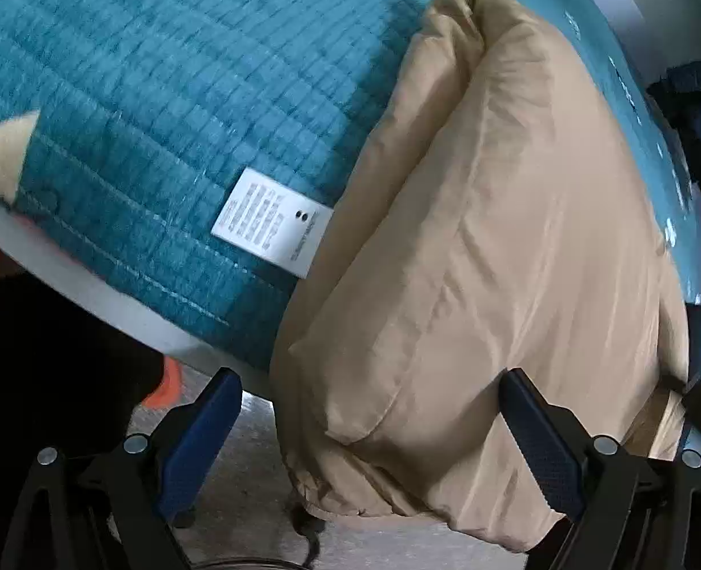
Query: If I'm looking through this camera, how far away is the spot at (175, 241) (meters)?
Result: ~0.110 meters
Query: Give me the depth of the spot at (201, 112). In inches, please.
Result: ~4.4 inches
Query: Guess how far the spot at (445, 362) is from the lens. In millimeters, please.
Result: ~99 millimeters
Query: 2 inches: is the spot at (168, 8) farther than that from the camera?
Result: Yes
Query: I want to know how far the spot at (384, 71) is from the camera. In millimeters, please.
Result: ~156 millimeters
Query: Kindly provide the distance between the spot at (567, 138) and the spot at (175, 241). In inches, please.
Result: ~6.2 inches
